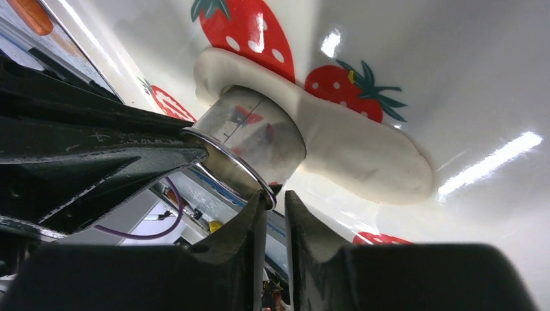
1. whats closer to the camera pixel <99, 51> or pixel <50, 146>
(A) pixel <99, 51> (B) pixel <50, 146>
(B)
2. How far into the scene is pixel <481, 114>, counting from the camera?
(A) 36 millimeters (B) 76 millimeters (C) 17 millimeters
(B)
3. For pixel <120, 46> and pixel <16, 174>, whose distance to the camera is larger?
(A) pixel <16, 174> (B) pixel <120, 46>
(B)
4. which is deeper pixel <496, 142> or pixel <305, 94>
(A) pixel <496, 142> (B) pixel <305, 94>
(B)
